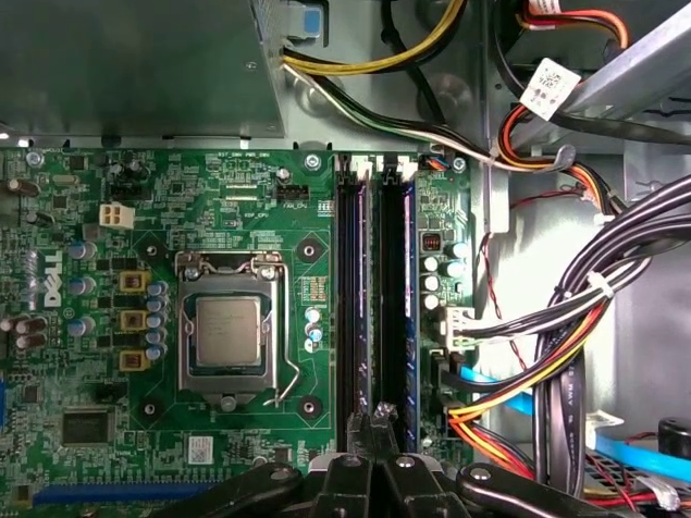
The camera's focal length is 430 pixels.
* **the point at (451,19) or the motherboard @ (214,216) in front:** the point at (451,19)
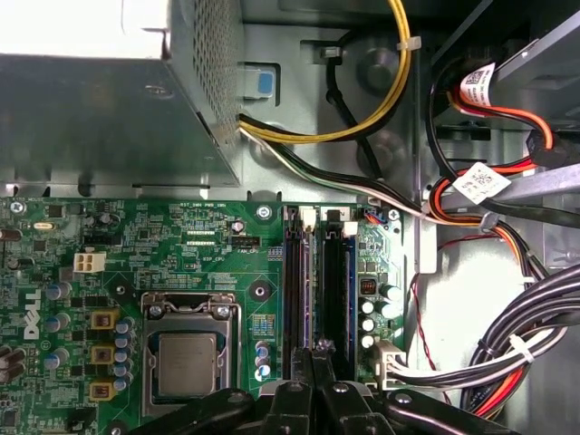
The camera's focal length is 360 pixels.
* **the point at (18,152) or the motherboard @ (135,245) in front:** the point at (18,152)
